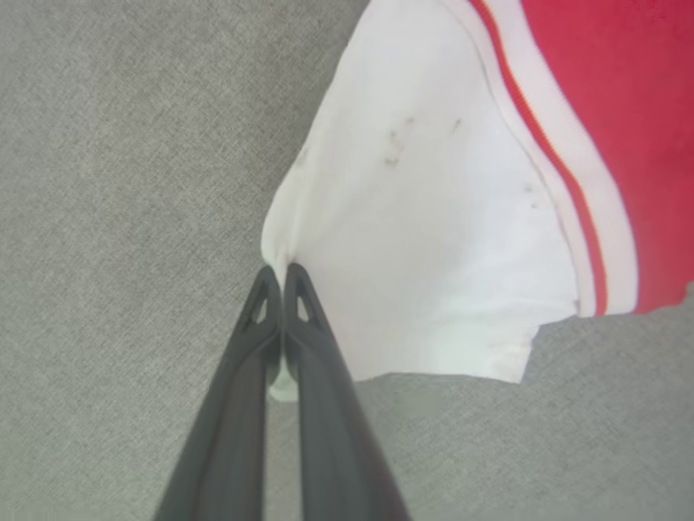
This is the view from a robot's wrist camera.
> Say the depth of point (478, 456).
approx. 17.9 centimeters
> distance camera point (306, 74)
approx. 14.4 centimeters
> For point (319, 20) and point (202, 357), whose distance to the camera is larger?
point (202, 357)
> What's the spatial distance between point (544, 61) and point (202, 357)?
approx. 19.8 centimeters
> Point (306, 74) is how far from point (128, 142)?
approx. 8.9 centimeters
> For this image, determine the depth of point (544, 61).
approx. 14.6 centimeters
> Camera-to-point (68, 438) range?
approx. 18.5 centimeters
